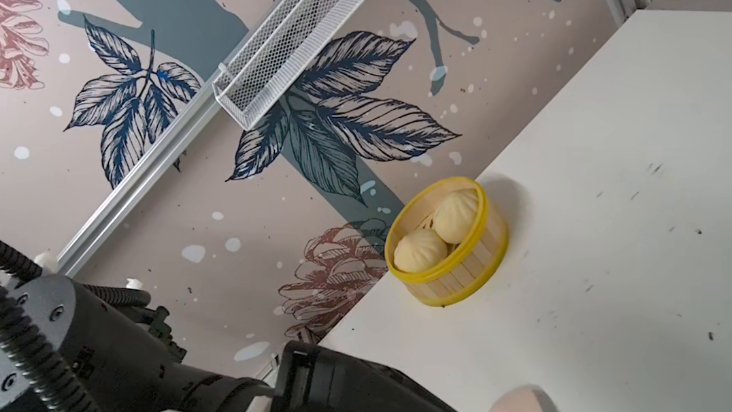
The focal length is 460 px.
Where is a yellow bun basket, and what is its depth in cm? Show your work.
Pixel: (446, 284)
Endpoints: (404, 283), (489, 201)
Apparent span = sqrt((489 - 404)**2 + (283 - 201)**2) = 118 px
Actual span ~ 14.6 cm
Distance from the camera = focal length * actual span / apparent span = 460 * 14.6 / 118 = 56.9 cm
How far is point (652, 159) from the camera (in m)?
0.528
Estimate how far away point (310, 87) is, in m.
0.661
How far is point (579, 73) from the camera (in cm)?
69.6
